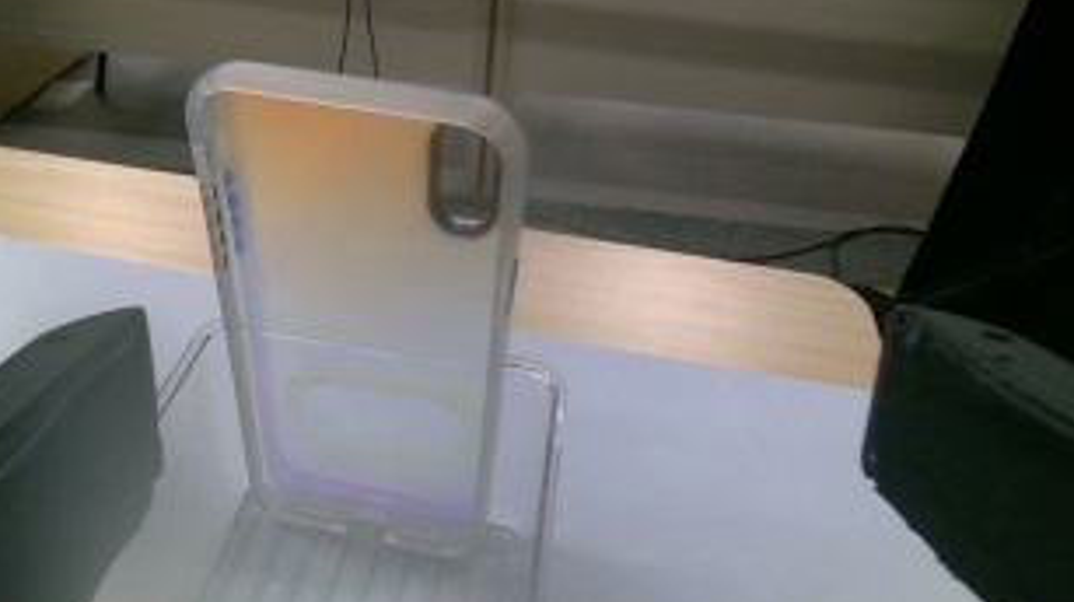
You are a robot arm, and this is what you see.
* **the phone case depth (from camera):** 177 millimetres
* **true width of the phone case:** 73 millimetres
